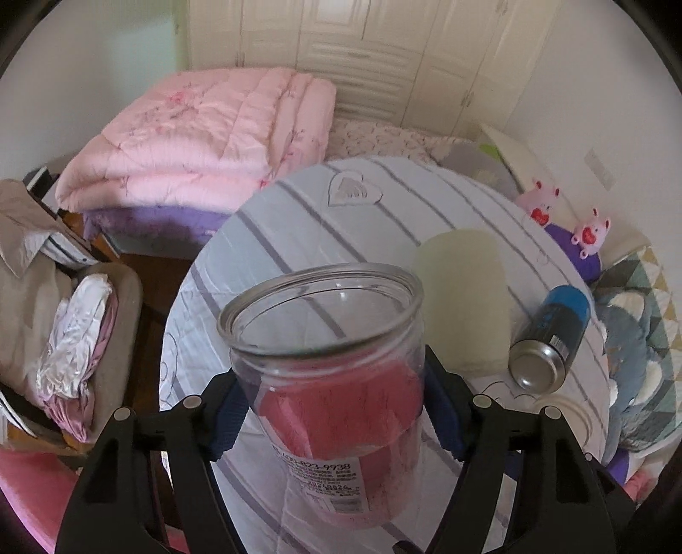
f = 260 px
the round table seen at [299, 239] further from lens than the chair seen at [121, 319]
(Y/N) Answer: N
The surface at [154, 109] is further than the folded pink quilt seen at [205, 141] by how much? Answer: Approximately 0.096 metres.
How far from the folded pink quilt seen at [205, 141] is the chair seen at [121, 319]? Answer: roughly 0.494 metres
